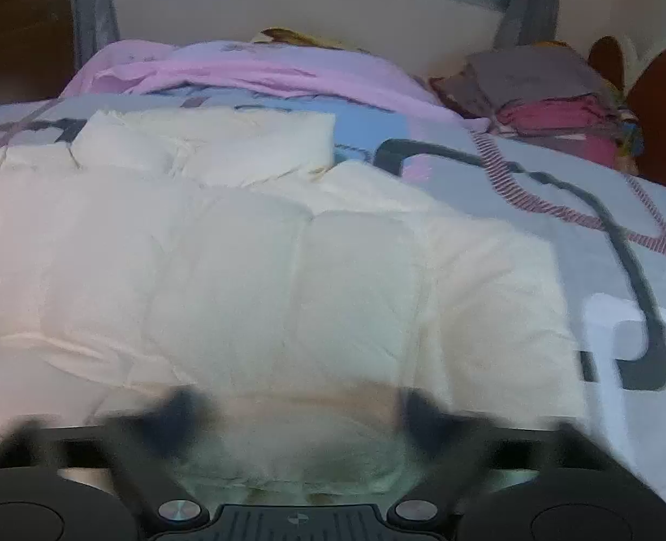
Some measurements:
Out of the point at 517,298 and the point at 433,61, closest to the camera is the point at 517,298.
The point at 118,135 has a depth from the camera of 0.27 metres.
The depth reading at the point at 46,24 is 1.28 metres.
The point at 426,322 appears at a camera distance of 0.18 metres.
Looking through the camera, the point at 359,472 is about 0.12 metres away.
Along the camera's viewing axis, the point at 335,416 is 0.13 metres out.
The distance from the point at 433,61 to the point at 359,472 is 1.74 metres.
